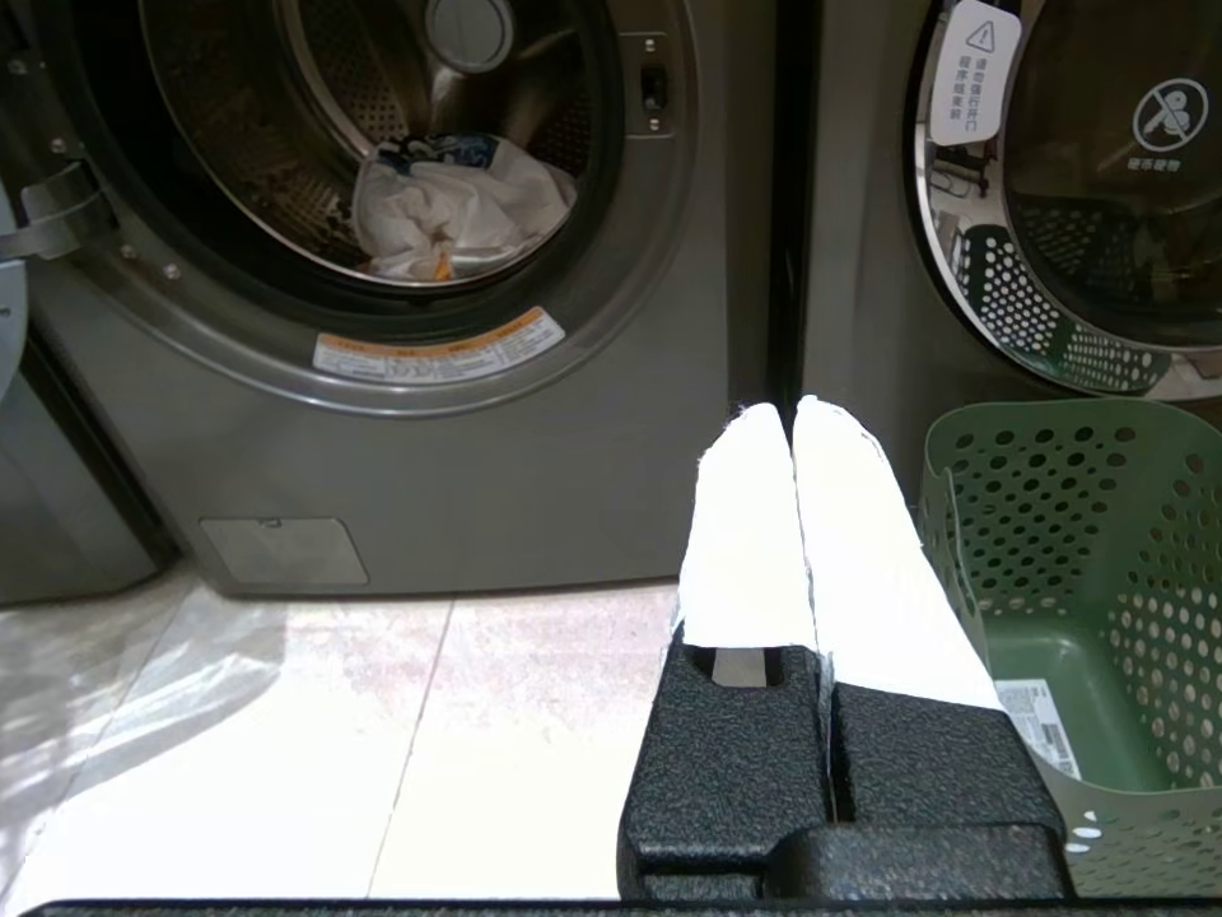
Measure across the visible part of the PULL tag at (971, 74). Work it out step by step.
True size ≈ 5.2 cm
Opposite edges: (937, 67), (1007, 83)
Apparent size = √((1007 − 937)² + (83 − 67)²) = 72 px
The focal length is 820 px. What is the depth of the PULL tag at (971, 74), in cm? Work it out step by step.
Distance = focal length × true size / apparent size = 820 × 5.2 / 72 = 59.2 cm
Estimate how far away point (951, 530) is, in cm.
65.2
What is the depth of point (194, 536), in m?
0.910
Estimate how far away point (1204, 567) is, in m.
0.734
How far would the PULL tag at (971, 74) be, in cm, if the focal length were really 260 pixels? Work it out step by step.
Distance = focal length × true size / apparent size = 260 × 5.2 / 72 = 18.8 cm
